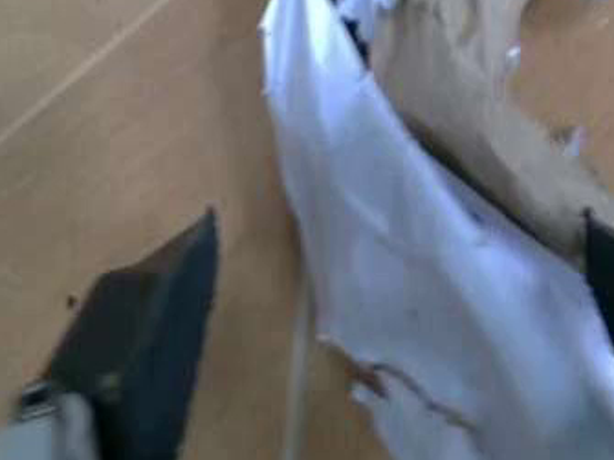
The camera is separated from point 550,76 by 6.2 inches.
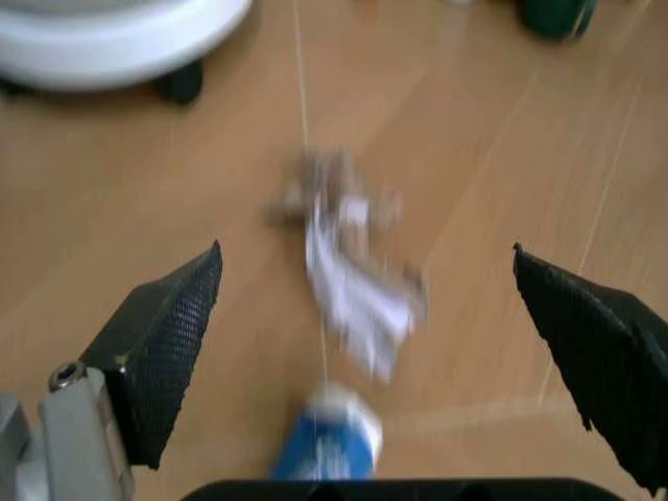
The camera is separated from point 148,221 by 14.5 inches.
